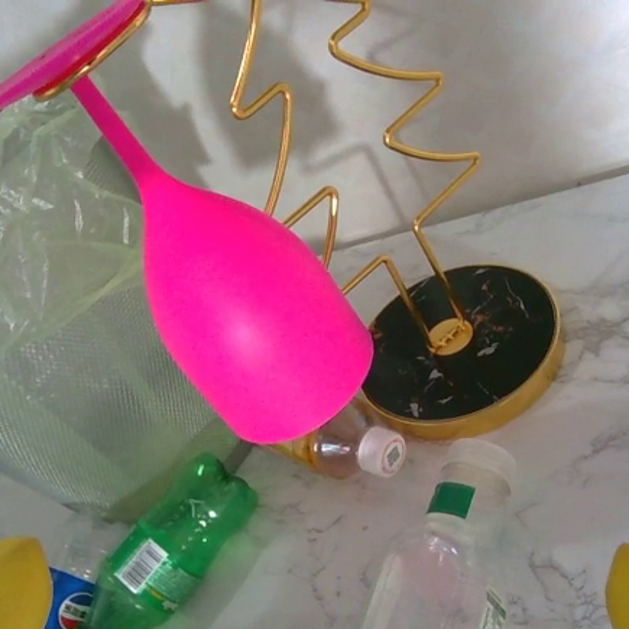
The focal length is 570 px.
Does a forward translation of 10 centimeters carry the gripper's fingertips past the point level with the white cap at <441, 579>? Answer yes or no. No
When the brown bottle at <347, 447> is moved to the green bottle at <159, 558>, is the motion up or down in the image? Down
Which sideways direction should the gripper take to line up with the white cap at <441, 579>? Right
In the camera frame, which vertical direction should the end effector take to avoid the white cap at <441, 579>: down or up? Up
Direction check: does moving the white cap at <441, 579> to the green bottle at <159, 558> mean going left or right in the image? Left
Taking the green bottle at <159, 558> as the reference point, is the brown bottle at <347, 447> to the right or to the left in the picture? Right
